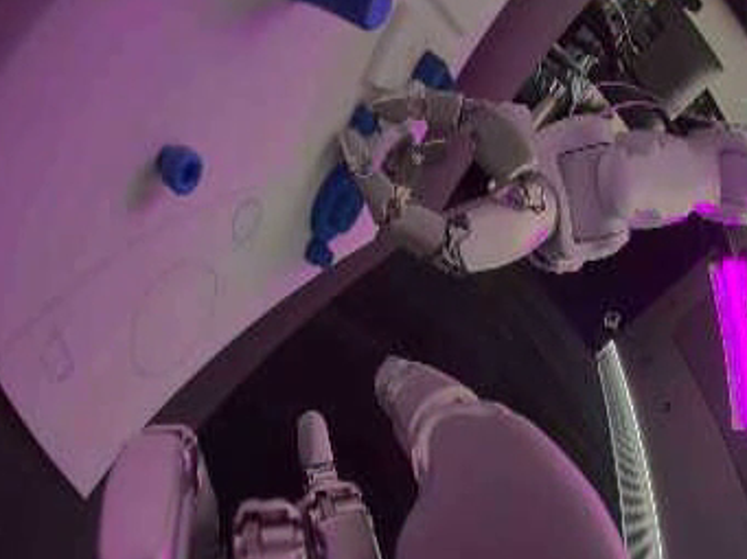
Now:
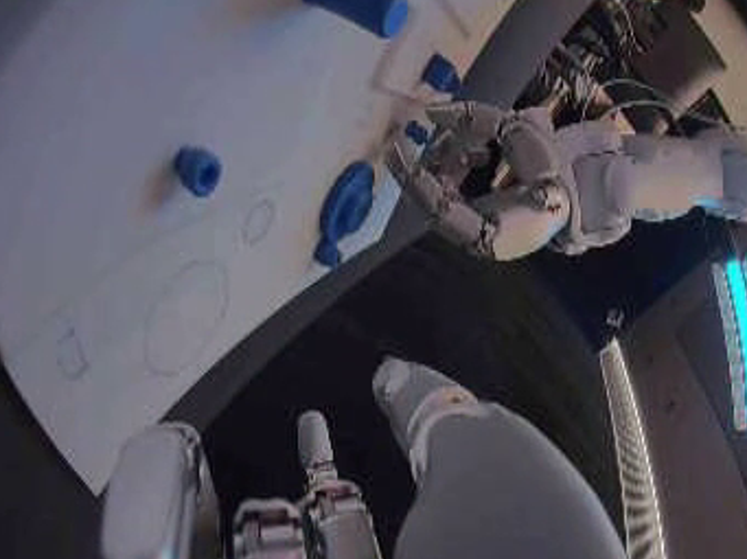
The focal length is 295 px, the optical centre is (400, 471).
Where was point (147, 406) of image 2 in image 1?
[137, 407]
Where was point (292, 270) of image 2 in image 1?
[283, 270]
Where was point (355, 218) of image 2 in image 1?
[347, 218]
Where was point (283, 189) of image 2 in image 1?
[271, 188]
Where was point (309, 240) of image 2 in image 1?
[300, 239]
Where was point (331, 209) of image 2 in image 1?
[321, 208]
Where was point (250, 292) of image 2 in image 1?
[239, 292]
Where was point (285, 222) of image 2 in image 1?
[274, 222]
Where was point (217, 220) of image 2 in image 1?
[203, 220]
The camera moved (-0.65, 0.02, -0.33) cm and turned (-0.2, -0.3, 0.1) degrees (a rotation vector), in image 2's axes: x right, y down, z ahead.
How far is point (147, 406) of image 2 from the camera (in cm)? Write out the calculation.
Same point in image 1: (137, 407)
Lens distortion: too large to triangulate
Depth by eye ≈ 14.1 cm
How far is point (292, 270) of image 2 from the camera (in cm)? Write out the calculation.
Same point in image 1: (283, 270)
Lens distortion: too large to triangulate
Depth by eye ≈ 21.7 cm
